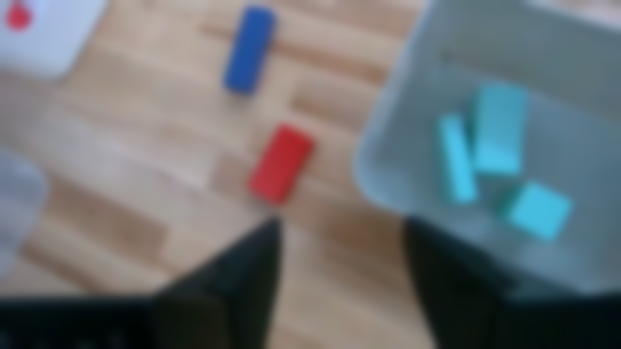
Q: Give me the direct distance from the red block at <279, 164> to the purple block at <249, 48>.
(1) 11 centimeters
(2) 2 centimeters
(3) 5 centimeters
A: 1
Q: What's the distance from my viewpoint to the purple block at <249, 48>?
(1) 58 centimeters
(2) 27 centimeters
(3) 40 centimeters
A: 2
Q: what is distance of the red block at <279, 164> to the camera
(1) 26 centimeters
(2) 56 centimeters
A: 1
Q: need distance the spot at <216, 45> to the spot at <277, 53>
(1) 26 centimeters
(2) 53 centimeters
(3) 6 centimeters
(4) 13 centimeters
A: 3
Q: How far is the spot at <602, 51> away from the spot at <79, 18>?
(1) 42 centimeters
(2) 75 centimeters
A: 1
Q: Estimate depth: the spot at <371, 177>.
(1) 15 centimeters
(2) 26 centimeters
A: 2
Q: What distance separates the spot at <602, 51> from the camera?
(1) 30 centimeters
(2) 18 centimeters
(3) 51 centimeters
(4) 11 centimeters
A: 2
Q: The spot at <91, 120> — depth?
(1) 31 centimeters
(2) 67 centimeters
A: 1
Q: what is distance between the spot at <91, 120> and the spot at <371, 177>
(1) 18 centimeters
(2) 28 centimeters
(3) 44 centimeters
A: 2
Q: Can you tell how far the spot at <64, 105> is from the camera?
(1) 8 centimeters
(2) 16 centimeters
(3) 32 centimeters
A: 3
